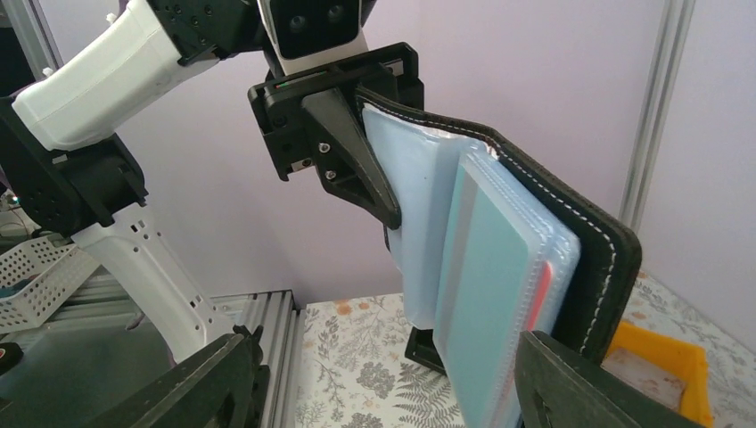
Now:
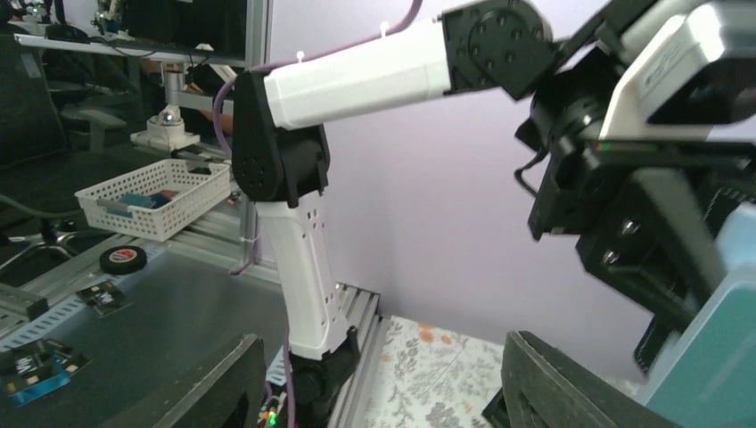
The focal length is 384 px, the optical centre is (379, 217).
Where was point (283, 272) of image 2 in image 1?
[136, 294]
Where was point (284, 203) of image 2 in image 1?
[97, 225]
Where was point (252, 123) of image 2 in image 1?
[20, 156]
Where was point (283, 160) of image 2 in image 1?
[73, 182]
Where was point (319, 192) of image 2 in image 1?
[139, 203]
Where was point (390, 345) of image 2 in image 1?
[310, 331]
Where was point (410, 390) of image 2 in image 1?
[337, 363]
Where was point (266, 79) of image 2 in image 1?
[14, 105]
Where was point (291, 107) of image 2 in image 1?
[53, 126]
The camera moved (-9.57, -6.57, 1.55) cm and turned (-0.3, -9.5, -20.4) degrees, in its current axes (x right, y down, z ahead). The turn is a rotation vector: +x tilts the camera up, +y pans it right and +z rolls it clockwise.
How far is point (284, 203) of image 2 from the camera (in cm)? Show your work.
Same point in image 1: (97, 225)
Lens distortion: small
With the camera's turn undone = (97, 225) rotated by (0.3, 9.5, 20.4) degrees = (197, 143)
Disparity in x = 197 - 284 = -87 px
Pixels from centre = 197 - 379 = -182 px
Depth = (focal length * move right - pixels from centre * move ahead) / disparity = (384 * (-9.57) - (-182) * 1.55) / (-87) = (-3674.88 - (-282.1)) / (-87) = -3392.78 / (-87) = 39.0 cm
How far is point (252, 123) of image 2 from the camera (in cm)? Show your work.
Same point in image 1: (20, 156)
Lens distortion: small
With the camera's turn undone = (20, 156) rotated by (0.3, 9.5, 20.4) degrees = (160, 64)
Disparity in x = 160 - 252 = -92 px
Pixels from centre = 160 - 379 = -219 px
Depth = (focal length * move right - pixels from centre * move ahead) / disparity = (384 * (-9.57) - (-219) * 1.55) / (-92) = (-3674.88 - (-339.45)) / (-92) = -3335.43 / (-92) = 36.3 cm
